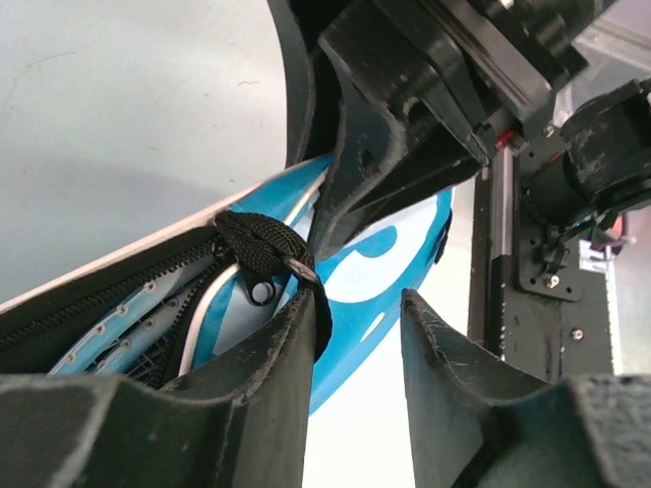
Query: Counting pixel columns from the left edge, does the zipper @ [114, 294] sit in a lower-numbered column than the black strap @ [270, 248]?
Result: yes
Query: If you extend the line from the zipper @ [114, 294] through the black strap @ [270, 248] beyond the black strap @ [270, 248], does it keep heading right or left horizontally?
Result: right
